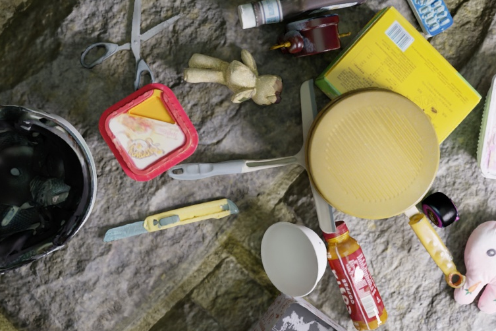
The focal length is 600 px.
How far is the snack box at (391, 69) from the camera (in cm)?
95.4
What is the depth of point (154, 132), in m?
0.830
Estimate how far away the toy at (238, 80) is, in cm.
93.5
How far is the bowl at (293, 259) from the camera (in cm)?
94.6
